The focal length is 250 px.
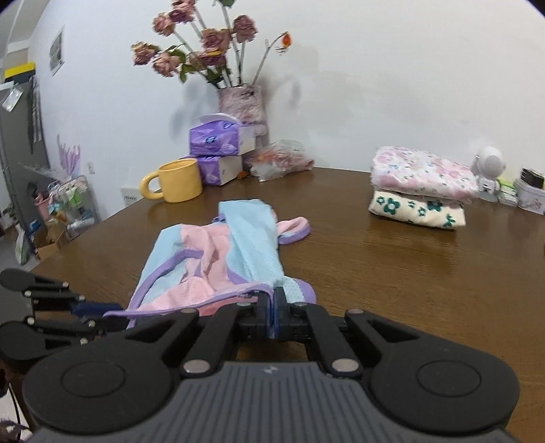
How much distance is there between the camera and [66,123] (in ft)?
4.372

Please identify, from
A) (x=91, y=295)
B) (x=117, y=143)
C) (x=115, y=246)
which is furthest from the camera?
(x=117, y=143)

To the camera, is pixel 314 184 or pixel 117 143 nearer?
pixel 314 184

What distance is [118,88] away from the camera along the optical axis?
945 millimetres

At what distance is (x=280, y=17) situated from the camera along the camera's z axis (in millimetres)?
540

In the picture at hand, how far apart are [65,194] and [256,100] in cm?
147.9

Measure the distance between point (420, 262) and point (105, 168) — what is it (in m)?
1.594

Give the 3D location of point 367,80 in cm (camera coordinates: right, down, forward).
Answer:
(24.6, -38.3, 54.3)

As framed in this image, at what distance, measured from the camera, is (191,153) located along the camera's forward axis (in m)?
0.581

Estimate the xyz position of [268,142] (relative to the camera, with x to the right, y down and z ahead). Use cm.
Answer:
(-0.9, -26.5, 74.7)

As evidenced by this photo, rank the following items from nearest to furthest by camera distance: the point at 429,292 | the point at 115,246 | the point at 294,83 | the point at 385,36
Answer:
the point at 429,292, the point at 115,246, the point at 385,36, the point at 294,83

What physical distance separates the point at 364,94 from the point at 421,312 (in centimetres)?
56.0

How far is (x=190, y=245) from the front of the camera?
1.057 ft

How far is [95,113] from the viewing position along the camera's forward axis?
43.58 inches

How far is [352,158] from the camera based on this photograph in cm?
65.9

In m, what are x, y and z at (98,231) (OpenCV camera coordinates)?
(-0.355, 0.004, 0.439)

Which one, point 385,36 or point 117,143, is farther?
point 117,143

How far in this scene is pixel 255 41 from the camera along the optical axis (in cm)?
60.8

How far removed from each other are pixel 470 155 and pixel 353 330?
68.3 centimetres

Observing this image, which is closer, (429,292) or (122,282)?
(429,292)

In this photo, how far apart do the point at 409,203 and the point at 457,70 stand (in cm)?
43.3

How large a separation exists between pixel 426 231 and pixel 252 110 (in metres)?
0.512

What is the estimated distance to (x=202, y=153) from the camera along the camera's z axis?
56.9 centimetres
